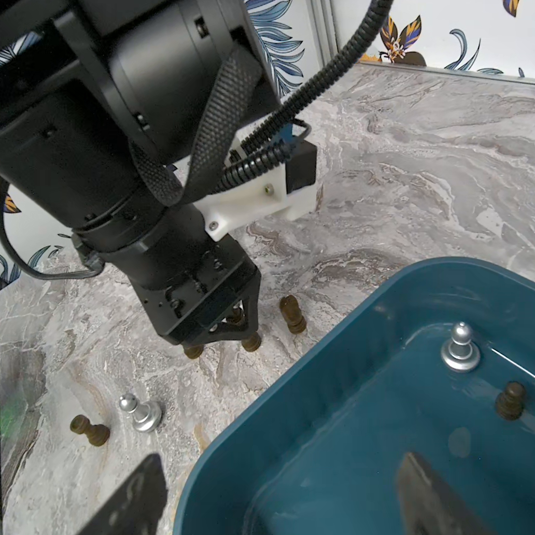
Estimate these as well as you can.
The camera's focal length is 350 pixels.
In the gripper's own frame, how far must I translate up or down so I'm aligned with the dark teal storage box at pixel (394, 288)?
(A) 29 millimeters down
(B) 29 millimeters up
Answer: (A)
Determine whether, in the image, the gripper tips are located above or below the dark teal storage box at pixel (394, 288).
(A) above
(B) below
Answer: (B)
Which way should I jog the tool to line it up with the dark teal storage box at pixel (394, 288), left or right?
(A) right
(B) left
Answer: (A)
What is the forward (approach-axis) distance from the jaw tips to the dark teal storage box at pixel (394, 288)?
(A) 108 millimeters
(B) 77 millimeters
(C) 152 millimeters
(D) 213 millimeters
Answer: (C)
